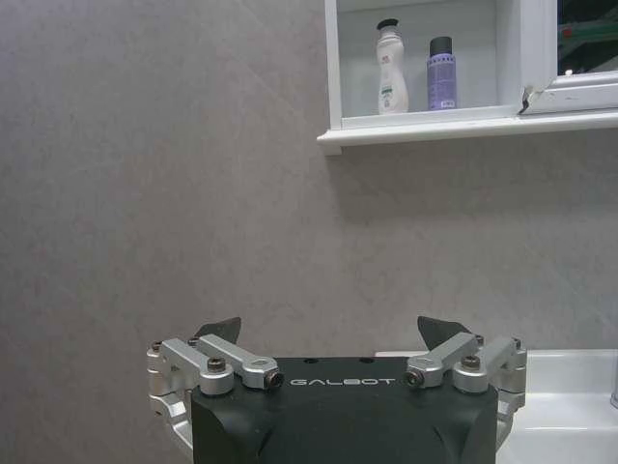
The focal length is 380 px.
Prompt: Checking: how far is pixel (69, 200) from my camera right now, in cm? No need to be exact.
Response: It's roughly 76 centimetres from the lens.

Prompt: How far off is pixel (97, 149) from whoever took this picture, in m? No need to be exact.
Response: It's roughly 0.74 metres from the lens.

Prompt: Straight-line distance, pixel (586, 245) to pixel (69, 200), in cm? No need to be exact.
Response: Just about 97 centimetres.

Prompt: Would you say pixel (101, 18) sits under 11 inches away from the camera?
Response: No.

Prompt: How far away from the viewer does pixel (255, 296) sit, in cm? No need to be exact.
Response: About 72 centimetres.

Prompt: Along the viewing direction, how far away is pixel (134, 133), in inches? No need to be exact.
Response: It's roughly 29 inches from the lens.

